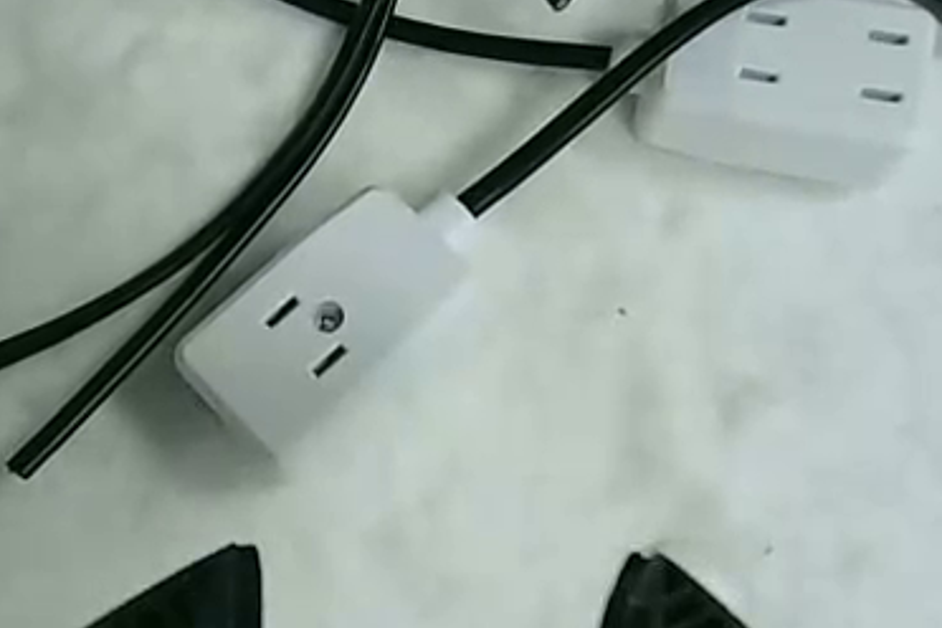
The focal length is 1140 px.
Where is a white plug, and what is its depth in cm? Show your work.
Location: (803, 87)
Edges: (675, 57), (921, 103)
Apparent size = sqrt((921 - 675)^2 + (103 - 57)^2) = 250 px
Physical size ≈ 4.4 cm
Depth = focal length * physical size / apparent size = 1140 * 4.4 / 250 = 20.1 cm
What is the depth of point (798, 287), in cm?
21.8
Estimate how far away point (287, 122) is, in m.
0.223
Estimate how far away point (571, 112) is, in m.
0.214
